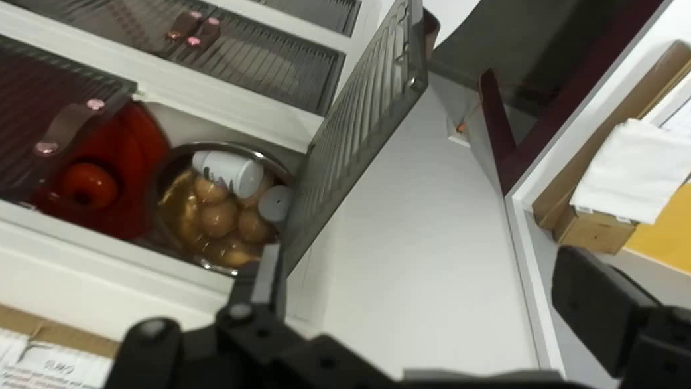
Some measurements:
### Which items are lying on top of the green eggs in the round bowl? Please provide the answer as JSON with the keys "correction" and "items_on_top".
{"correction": "The eggs in the bowl are brown, not green.", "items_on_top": "Two white, cylindrical objects that resemble containers or caps"}

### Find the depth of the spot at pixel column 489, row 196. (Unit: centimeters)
Approximately 127.9 cm

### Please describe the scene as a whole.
A white storage unit with ribbed, translucent doors is seen from above at a tilt, and one door stands open to reveal a metal bowl of brown eggs with white cylindrical objects on top, beside a red container. To the right are a pale flat surface, a dark red frame-like structure, and a shelf holding cardboard and a folded white item. Black gripper parts are visible along the lower edge of the view.

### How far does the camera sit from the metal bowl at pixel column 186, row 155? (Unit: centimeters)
Approximately 51.9 cm

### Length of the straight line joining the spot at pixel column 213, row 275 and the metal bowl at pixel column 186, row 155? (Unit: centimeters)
Approximately 22.1 cm

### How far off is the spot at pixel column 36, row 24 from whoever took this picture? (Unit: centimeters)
Approximately 51.3 cm

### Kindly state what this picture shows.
The picture shows a gripper's view of an open compartment in a white storage unit, containing a metal bowl of brown eggs and a red container.

